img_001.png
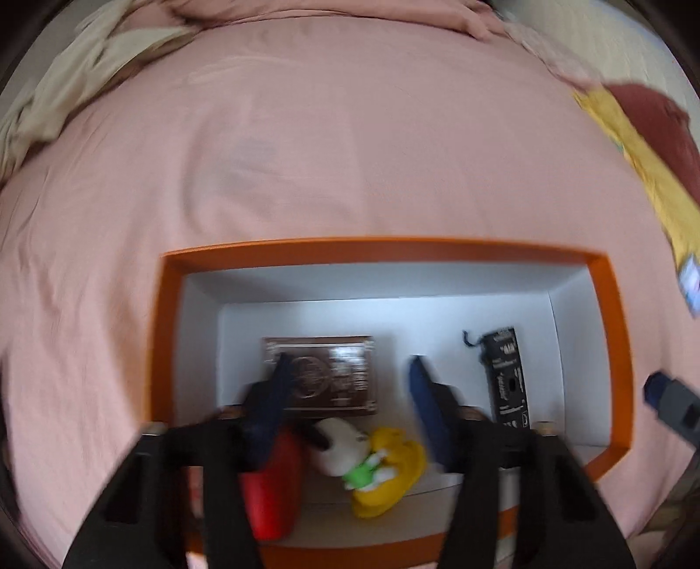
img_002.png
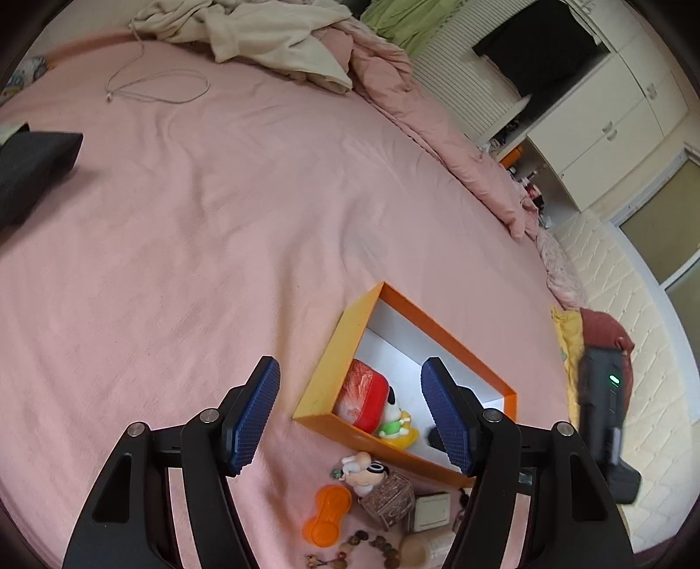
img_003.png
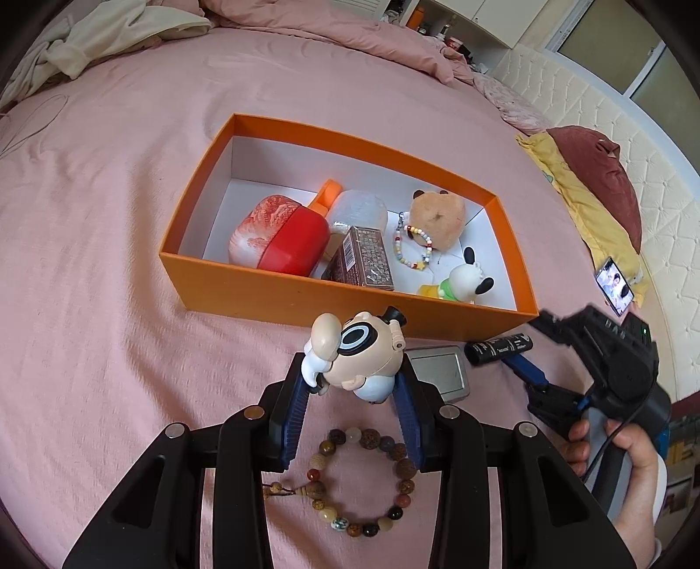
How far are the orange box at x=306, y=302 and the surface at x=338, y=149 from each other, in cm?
About 12.6 cm
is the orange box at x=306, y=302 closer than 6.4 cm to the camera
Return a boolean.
False
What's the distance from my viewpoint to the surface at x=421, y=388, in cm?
About 8.5 cm
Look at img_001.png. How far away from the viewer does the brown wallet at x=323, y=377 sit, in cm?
About 12.5 cm
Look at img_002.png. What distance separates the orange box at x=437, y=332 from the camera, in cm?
About 25.4 cm
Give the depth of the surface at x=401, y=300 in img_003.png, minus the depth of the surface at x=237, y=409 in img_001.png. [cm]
5.2 cm
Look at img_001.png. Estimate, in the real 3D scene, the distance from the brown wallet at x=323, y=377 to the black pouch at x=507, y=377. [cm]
About 10.4 cm
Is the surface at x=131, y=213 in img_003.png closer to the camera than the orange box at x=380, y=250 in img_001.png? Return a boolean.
False
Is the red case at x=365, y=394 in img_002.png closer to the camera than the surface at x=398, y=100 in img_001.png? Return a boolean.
True
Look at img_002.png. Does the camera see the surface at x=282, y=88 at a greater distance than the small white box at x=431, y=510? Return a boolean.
True
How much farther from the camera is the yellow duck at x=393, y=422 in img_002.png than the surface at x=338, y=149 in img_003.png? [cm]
3.1 cm
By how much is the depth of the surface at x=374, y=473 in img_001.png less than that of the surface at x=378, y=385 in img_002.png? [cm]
8.9 cm
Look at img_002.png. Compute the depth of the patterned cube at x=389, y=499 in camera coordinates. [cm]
About 16.1 cm
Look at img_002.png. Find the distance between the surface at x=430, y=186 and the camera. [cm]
About 62.9 cm
